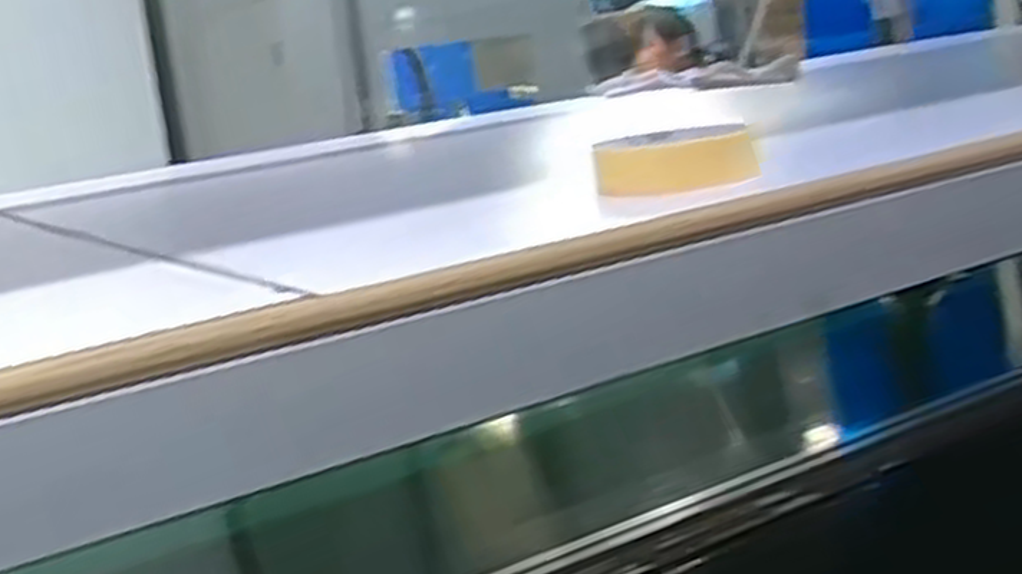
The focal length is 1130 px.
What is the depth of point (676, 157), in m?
0.583
